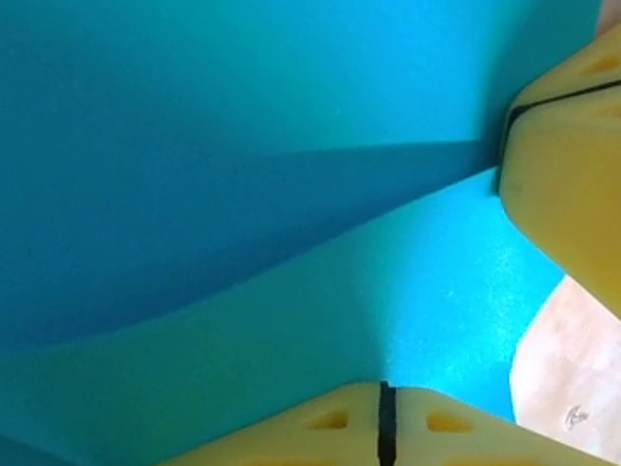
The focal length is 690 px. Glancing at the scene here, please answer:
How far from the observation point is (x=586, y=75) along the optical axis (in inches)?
3.37

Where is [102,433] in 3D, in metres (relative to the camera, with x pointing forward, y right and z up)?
(0.069, -0.020, -0.019)

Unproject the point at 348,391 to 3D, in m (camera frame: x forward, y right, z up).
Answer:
(0.089, 0.005, -0.020)

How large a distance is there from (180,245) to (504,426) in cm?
4.2

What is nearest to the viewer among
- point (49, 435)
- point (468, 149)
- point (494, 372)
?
point (49, 435)

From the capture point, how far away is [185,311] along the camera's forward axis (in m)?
0.070

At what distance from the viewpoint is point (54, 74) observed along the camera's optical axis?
0.053m

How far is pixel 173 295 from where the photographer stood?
68 millimetres

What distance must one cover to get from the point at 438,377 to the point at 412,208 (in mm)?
32

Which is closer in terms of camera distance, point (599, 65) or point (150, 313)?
point (150, 313)

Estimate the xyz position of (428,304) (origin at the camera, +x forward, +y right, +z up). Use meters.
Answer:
(0.095, 0.016, -0.010)

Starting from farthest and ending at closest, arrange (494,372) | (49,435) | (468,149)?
(494,372), (468,149), (49,435)

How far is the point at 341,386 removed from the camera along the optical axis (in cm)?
9.1

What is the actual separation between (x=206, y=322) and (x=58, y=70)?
0.029m

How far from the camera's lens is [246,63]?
0.062 meters

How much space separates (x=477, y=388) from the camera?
4.43 inches

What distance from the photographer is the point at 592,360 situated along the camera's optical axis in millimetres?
143

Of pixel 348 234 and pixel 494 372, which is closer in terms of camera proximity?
pixel 348 234

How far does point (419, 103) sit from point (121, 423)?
0.150 feet

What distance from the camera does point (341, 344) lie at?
0.284 feet

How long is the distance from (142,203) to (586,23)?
0.067 m

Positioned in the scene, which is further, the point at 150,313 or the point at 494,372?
the point at 494,372

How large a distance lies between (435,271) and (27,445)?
0.052 metres
